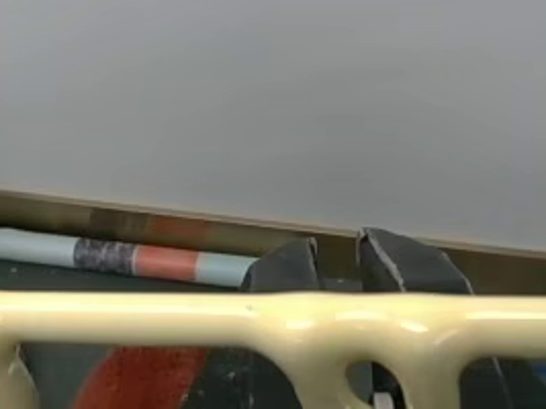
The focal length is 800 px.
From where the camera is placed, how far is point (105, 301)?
6.7cm

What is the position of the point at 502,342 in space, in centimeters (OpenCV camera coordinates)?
(1.7, 1.0, 5.9)

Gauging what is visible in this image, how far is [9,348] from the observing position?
67mm

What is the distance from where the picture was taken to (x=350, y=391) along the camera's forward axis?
2.47 inches

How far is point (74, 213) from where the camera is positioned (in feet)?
3.892

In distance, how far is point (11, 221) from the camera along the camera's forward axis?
123.0 cm

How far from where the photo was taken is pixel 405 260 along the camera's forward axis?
8.8 centimetres

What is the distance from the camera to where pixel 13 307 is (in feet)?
0.217

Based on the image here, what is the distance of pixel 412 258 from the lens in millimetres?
89

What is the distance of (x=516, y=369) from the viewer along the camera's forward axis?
7.2 centimetres
